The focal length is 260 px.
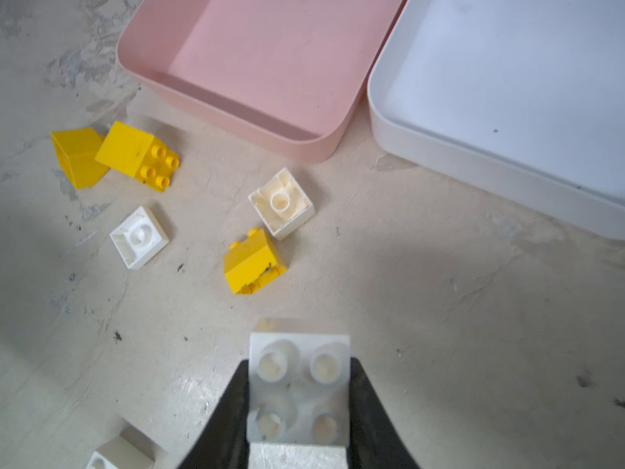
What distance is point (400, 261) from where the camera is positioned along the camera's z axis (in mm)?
177

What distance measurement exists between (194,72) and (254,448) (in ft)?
0.893

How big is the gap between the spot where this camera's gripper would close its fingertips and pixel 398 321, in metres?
0.096

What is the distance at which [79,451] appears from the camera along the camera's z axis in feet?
0.567

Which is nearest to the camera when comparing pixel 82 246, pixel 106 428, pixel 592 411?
pixel 592 411

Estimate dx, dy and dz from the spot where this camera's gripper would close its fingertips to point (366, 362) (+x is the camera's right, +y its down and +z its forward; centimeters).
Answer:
(4.0, 2.5, 7.2)

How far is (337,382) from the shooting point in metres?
0.081

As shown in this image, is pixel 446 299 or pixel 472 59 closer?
pixel 446 299

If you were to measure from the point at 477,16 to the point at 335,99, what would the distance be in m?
0.119

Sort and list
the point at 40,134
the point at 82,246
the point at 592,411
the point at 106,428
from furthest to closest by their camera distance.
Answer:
the point at 40,134
the point at 82,246
the point at 106,428
the point at 592,411

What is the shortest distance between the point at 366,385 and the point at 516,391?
0.129m

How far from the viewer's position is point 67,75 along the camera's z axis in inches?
9.59

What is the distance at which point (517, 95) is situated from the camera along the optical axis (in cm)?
18.8

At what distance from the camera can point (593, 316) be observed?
0.160m

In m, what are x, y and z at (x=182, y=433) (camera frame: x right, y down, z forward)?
(-0.086, 0.122, 0.169)

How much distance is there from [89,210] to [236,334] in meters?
0.162

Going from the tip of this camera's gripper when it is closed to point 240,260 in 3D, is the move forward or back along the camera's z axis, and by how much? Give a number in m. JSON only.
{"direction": "forward", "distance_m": 0.064}

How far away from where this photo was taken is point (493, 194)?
0.179 m

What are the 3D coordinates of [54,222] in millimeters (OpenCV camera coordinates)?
(-221, -9, 212)

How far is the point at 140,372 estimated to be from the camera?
180 mm

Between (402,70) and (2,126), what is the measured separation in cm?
37.6

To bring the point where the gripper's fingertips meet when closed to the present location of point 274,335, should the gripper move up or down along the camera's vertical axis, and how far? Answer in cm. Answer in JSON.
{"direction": "up", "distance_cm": 1.9}

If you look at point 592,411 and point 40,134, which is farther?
point 40,134

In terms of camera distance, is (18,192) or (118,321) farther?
(18,192)

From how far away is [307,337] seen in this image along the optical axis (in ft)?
0.275

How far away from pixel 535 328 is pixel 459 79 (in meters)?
0.160

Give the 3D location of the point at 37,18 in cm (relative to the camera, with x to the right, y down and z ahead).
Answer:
(-29.9, -21.9, 26.5)
